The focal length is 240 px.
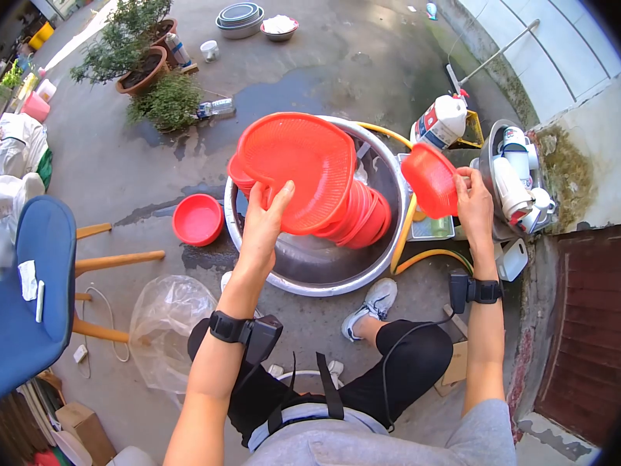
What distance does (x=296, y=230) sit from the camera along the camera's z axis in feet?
1.120

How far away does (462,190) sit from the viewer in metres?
0.334

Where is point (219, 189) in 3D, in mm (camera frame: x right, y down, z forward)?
(-337, -164, 828)

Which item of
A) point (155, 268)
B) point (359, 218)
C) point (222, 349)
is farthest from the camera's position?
point (155, 268)

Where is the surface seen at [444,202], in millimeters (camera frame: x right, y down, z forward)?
(249, -59, 392)

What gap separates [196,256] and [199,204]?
19.3cm

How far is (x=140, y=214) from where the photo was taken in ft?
2.582

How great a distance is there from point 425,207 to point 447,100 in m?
0.584

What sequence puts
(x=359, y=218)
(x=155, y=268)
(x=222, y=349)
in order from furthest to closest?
1. (x=155, y=268)
2. (x=359, y=218)
3. (x=222, y=349)

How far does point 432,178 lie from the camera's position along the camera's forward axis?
401 millimetres

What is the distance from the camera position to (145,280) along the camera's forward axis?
2.615 feet

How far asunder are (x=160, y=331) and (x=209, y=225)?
0.478m

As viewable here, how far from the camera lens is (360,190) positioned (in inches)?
23.16

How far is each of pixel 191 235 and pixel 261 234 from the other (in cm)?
56.4

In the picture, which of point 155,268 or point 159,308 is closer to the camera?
point 159,308

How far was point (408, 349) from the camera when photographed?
0.365 meters

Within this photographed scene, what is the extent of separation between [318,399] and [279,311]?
1.290ft

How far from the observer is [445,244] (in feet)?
2.393

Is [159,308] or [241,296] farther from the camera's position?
[159,308]

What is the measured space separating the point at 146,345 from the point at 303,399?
670mm

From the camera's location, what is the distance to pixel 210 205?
76.3 cm

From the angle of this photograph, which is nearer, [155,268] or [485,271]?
[485,271]

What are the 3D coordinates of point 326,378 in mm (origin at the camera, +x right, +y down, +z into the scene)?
(43, 357, 510)
